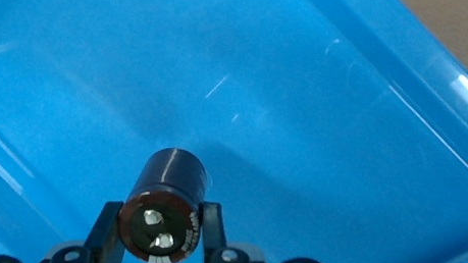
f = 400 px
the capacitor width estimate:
2.8 cm.
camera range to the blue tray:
21.1 cm.
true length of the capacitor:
4.9 cm.
